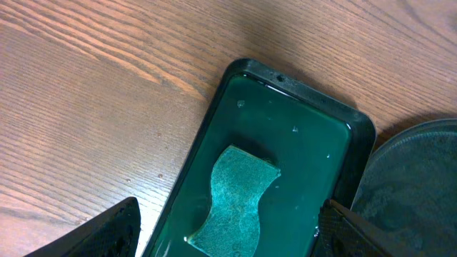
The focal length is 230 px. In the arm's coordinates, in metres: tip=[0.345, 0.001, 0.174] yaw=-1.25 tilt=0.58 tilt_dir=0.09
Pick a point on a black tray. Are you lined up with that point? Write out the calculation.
Black tray: pixel (285, 128)
Where the gripper would land: (207, 173)
Gap right in the image ≈ 0.096 m
Gap up in the image ≈ 0.055 m
Image right, in the arm's axes = (cos(yaw), sin(yaw)) = (cos(-1.25), sin(-1.25)) = (0.315, -0.949)
Image up, in the arm's axes = (-sin(yaw), cos(yaw)) = (0.949, 0.315)
Move = gap right × image right + gap up × image up = 0.096 × (0.315, -0.949) + 0.055 × (0.949, 0.315) = (0.082, -0.074) m
Goal = tip + move = (0.345, 0.001) + (0.082, -0.074) = (0.427, -0.073) m
Length of the move = √(0.082² + (-0.074)²) = 0.110 m
Lined up (within 0.02 m)? 0.110 ≥ 0.02, so no
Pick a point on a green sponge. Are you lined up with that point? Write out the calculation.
Green sponge: pixel (239, 196)
Where the gripper would land: (207, 173)
Gap right in the image ≈ 0.034 m
Gap up in the image ≈ -0.022 m
Image right, in the arm's axes = (cos(yaw), sin(yaw)) = (cos(-1.25), sin(-1.25)) = (0.315, -0.949)
Image up, in the arm's axes = (-sin(yaw), cos(yaw)) = (0.949, 0.315)
Move = gap right × image right + gap up × image up = 0.034 × (0.315, -0.949) + (-0.022) × (0.949, 0.315) = (-0.010, -0.039) m
Goal = tip + move = (0.345, 0.001) + (-0.010, -0.039) = (0.335, -0.038) m
Length of the move = √((-0.010)² + (-0.039)²) = 0.040 m
Lined up (within 0.02 m)? 0.040 ≥ 0.02, so no
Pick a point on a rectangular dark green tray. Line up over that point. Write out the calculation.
Rectangular dark green tray: pixel (300, 89)
Where the gripper would land: (207, 173)
Gap right in the image ≈ 0.106 m
Gap up in the image ≈ 0.099 m
Image right, in the arm's axes = (cos(yaw), sin(yaw)) = (cos(-1.25), sin(-1.25)) = (0.315, -0.949)
Image up, in the arm's axes = (-sin(yaw), cos(yaw)) = (0.949, 0.315)
Move = gap right × image right + gap up × image up = 0.106 × (0.315, -0.949) + 0.099 × (0.949, 0.315) = (0.127, -0.069) m
Goal = tip + move = (0.345, 0.001) + (0.127, -0.069) = (0.472, -0.068) m
Length of the move = √(0.127² + (-0.069)²) = 0.145 m
Already lined up (within 0.02 m)? 0.145 ≥ 0.02, so no
